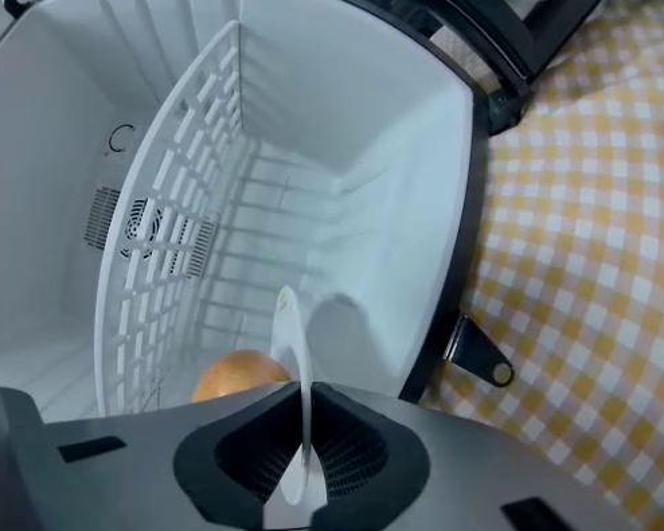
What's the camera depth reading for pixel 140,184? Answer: 8.4 centimeters
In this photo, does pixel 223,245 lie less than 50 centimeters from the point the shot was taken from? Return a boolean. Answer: true
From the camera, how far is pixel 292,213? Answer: 28.6 centimeters
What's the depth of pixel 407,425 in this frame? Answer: 5.9 centimeters
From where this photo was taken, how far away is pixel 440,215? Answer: 11.4 centimeters
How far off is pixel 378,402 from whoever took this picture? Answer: 7.7 centimeters
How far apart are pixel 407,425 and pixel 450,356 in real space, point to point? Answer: 8.0 centimeters
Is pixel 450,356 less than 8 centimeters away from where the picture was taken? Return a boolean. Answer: false
